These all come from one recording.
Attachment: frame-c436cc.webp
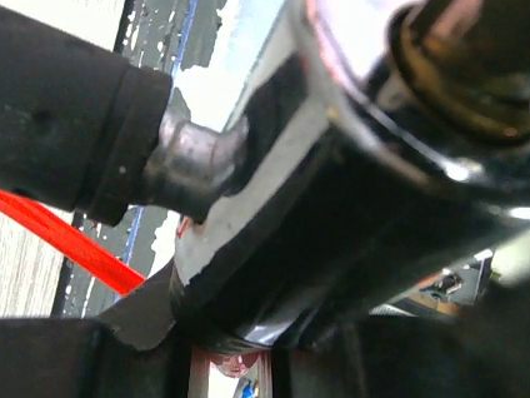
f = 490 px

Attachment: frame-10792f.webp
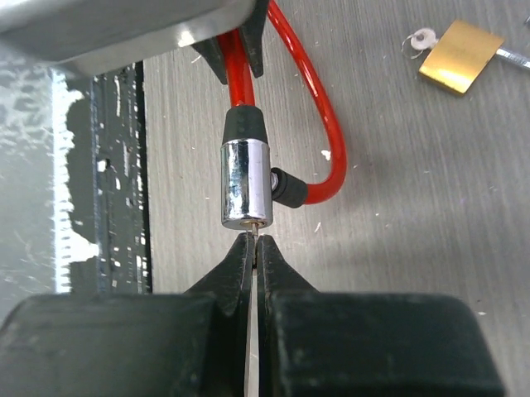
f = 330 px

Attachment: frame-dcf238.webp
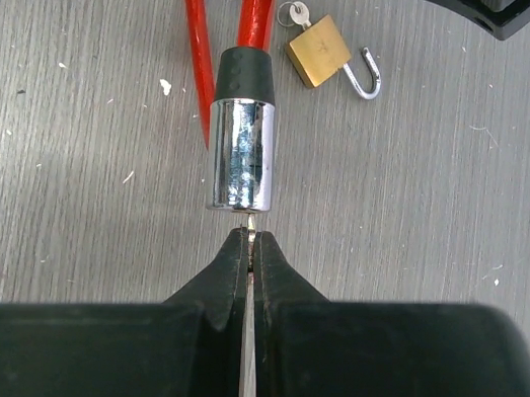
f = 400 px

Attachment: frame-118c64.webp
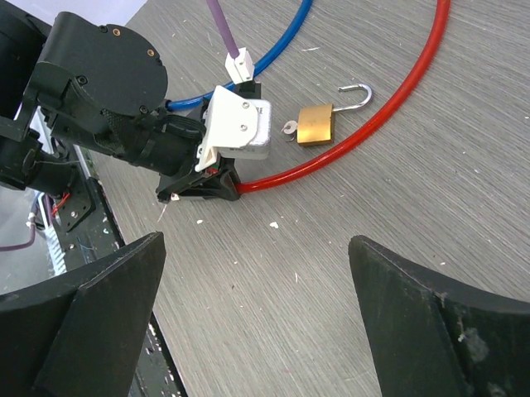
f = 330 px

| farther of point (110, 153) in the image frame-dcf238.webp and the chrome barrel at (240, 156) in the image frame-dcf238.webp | Point (110, 153) in the image frame-dcf238.webp |
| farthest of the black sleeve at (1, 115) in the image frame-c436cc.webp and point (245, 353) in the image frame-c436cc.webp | Point (245, 353) in the image frame-c436cc.webp |
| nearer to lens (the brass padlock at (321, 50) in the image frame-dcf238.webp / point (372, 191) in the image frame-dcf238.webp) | The brass padlock at (321, 50) in the image frame-dcf238.webp |
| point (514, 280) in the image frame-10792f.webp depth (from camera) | 234 mm |
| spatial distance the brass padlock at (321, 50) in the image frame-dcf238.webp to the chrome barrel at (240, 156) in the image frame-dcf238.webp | 195 mm |
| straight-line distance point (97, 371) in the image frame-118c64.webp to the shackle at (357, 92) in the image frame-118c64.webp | 370 mm |
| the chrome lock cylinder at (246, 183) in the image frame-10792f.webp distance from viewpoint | 147 mm |
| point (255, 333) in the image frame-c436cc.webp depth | 73 mm |
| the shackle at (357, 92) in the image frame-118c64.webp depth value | 375 mm |
